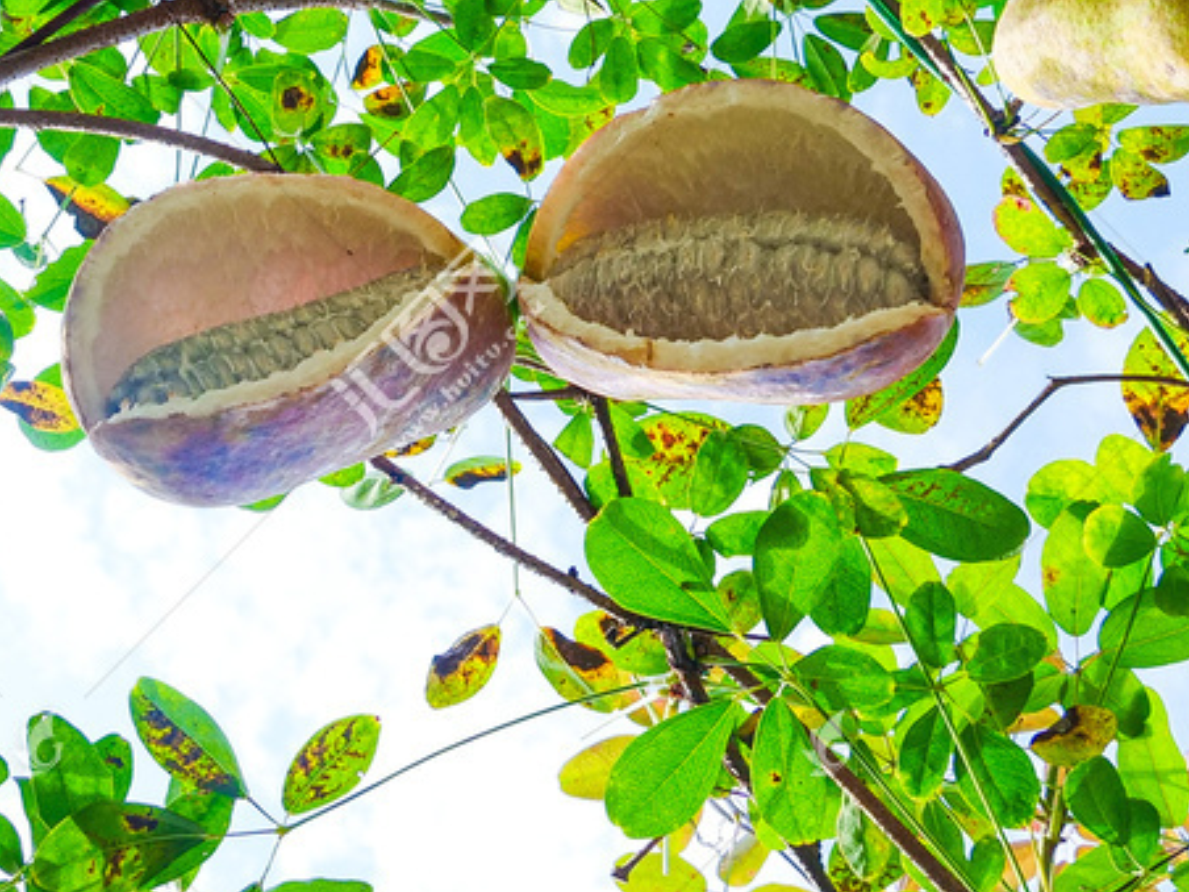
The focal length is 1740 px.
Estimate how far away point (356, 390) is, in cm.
32.5
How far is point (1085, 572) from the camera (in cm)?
43.3
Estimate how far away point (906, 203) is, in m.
0.35
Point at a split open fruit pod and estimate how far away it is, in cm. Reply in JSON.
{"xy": [740, 251], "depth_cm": 35.6}
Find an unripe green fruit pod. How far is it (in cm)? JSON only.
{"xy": [1174, 27], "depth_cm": 35.2}
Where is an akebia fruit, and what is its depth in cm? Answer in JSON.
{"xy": [277, 332], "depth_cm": 34.3}
